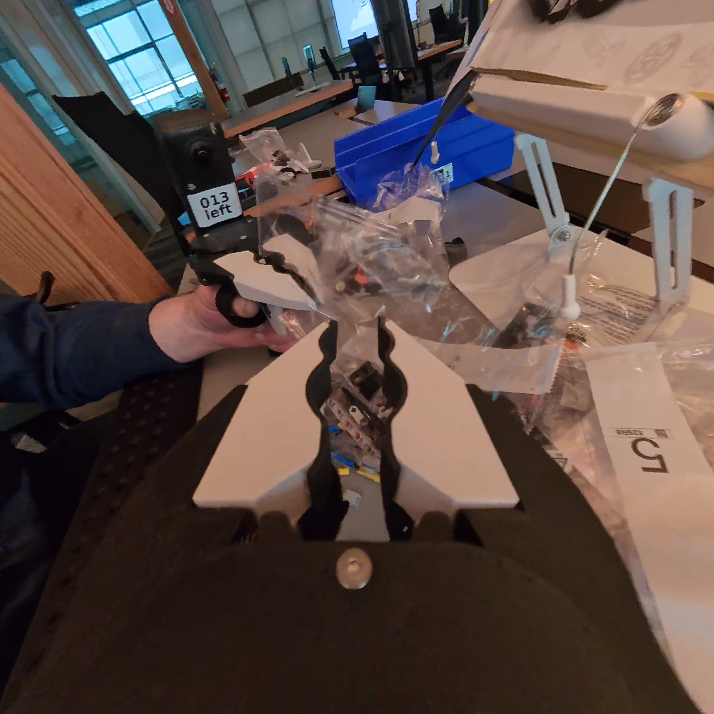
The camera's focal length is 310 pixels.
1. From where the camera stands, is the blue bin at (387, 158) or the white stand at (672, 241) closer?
white stand
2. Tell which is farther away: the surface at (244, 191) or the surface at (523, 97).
surface at (244, 191)
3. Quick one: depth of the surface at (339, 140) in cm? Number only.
62.5
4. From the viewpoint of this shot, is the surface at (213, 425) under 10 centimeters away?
yes
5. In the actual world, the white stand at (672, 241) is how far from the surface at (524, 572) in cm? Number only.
25.9
